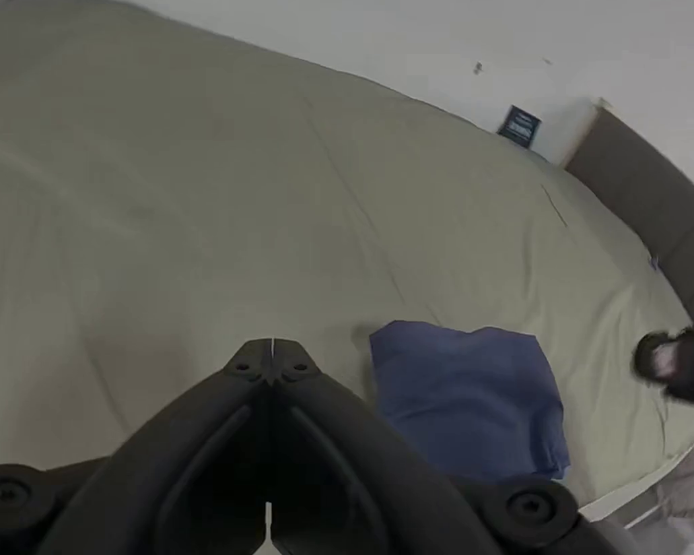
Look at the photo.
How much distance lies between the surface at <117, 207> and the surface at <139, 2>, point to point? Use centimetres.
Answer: 94.8 centimetres
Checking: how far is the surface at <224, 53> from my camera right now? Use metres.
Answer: 0.738 metres
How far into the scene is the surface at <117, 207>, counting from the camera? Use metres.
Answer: 0.329 metres
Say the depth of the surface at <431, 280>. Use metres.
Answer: 0.491 metres
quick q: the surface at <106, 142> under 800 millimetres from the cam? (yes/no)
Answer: Yes
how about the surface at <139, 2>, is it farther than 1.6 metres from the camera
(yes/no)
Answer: No
